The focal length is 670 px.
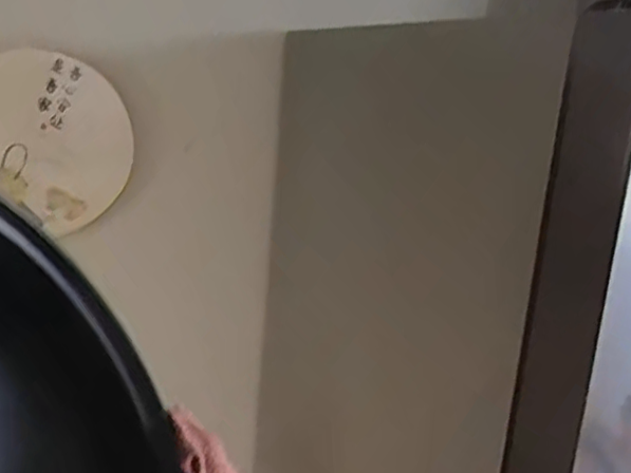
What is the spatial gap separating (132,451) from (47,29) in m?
0.973

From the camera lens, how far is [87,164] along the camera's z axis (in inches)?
41.69

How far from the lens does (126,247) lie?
115.2 cm

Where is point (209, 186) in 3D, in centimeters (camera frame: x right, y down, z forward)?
(-19.7, -9.3, 123.3)

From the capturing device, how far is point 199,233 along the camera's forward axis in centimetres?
124.9

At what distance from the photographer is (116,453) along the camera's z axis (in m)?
0.361

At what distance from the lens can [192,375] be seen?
49.75 inches

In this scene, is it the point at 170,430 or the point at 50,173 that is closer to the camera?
the point at 170,430

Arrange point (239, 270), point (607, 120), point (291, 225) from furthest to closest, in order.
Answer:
point (291, 225) > point (239, 270) > point (607, 120)

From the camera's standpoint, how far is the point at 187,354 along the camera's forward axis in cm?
126.0

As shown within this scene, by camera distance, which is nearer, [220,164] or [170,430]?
[170,430]

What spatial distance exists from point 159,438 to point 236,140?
0.892 m

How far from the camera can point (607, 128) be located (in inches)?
24.51

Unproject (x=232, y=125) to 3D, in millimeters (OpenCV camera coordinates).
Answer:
(-153, -204, 1217)

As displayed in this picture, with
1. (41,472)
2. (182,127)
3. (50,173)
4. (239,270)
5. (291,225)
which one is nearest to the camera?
(41,472)

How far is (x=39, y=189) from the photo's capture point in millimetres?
1036

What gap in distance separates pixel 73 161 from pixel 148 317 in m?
0.327

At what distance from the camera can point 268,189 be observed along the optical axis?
131.9cm

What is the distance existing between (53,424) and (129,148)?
2.565ft

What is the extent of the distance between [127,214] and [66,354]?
0.799m

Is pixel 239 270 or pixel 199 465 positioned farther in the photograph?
pixel 239 270

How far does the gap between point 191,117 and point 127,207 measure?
0.194m

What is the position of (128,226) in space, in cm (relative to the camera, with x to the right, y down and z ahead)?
(-32.5, -1.7, 114.4)
